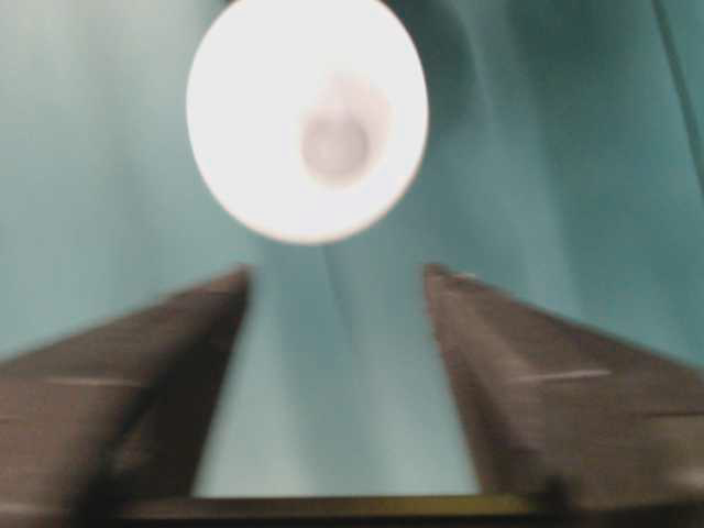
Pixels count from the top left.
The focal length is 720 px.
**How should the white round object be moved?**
Gently, keeping it level

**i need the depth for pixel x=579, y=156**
about 29.8cm

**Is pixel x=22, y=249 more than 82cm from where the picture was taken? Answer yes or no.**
no

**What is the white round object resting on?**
A teal surface

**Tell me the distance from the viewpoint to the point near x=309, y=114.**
about 30.2cm

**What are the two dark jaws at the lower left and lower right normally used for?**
Gripping and holding objects

